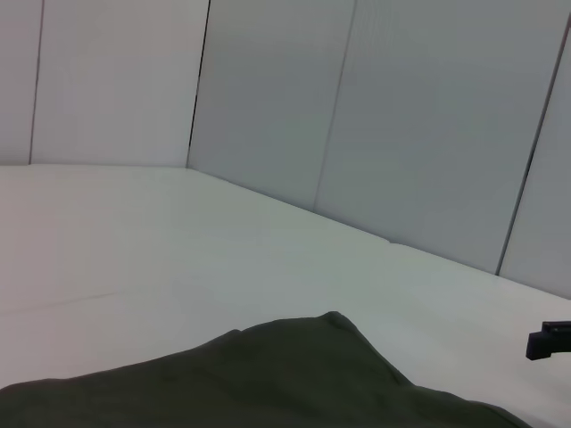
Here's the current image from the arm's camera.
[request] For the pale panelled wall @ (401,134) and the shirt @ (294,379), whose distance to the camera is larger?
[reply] the pale panelled wall
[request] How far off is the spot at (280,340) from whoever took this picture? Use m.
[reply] about 0.485 m
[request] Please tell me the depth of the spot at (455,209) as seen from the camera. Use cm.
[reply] about 87.6 cm
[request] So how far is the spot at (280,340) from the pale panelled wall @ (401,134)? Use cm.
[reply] about 54.9 cm
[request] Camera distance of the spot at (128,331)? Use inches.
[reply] about 17.8 in
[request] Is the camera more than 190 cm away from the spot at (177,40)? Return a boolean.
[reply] false
